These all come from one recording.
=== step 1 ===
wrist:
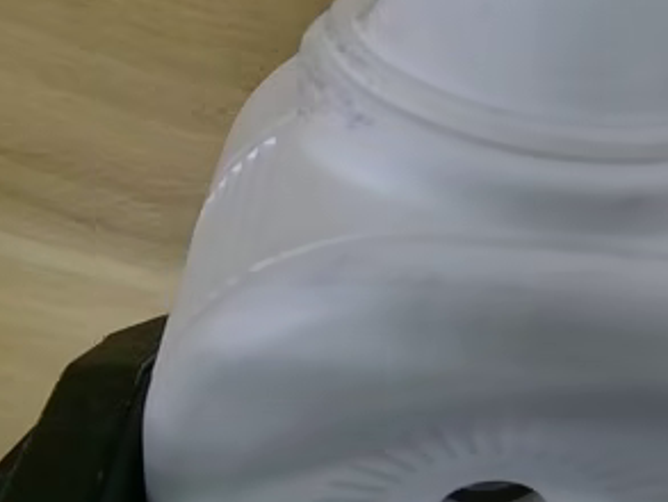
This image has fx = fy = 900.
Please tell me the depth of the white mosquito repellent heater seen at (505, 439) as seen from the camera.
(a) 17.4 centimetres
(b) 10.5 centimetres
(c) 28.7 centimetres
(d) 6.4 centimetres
d
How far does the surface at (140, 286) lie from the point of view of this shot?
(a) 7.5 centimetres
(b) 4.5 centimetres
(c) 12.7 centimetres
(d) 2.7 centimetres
c
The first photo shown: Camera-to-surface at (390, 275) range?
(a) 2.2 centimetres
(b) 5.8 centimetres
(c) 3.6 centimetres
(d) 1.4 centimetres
b
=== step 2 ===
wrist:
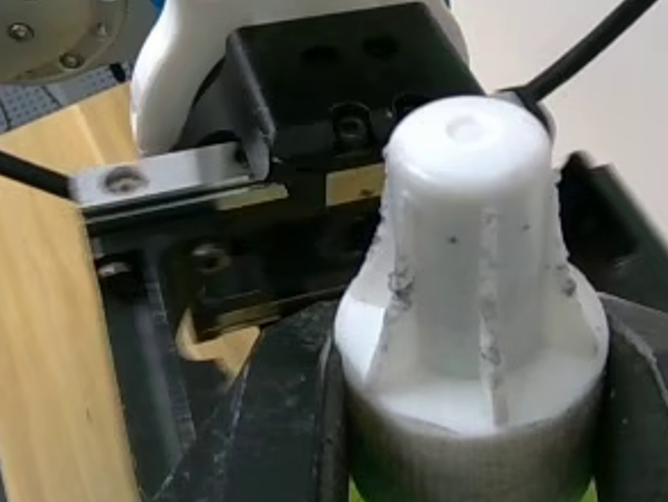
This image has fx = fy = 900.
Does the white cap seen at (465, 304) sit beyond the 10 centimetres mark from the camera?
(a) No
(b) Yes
a
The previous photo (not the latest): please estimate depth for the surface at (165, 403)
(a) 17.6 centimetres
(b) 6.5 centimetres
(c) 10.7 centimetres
b
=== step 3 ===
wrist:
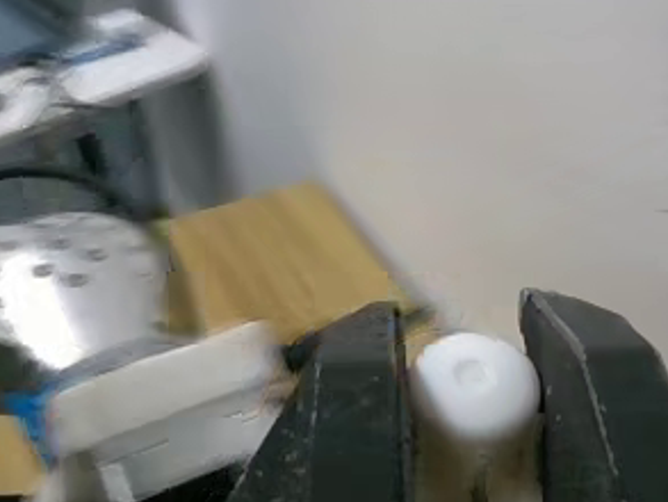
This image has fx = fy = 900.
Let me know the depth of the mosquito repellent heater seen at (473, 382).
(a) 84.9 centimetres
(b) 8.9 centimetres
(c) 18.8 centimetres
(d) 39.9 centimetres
b
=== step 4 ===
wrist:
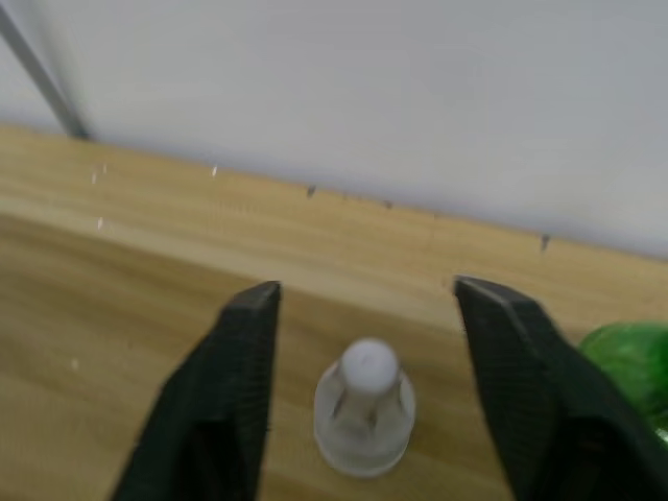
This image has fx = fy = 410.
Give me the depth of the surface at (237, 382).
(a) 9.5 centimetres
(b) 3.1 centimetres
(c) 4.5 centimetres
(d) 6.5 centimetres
d
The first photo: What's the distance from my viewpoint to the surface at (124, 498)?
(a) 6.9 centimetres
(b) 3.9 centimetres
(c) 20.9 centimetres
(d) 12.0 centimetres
a
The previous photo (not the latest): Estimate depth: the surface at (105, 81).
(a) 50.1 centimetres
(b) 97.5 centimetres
b
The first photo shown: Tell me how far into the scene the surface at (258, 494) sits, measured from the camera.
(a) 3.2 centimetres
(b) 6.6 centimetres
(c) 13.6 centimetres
b
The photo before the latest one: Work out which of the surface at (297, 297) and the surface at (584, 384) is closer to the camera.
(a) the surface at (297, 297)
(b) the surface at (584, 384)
b
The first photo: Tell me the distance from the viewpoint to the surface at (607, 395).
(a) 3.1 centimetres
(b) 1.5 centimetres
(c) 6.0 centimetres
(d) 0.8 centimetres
c
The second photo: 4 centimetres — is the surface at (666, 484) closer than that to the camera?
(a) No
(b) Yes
a
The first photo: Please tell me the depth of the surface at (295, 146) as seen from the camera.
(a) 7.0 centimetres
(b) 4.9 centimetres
a
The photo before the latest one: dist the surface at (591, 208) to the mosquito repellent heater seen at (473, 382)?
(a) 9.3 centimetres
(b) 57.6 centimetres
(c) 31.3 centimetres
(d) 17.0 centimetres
c
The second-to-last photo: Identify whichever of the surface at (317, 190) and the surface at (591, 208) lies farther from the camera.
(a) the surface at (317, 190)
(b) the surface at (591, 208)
a
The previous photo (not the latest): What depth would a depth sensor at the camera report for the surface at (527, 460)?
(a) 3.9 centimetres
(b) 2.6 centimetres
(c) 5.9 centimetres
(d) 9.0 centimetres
d
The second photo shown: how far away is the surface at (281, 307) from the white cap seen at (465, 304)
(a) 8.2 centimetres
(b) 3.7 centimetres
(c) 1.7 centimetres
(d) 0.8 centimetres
a
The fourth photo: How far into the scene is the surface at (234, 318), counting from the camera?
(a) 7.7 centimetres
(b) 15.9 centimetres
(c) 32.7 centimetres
a
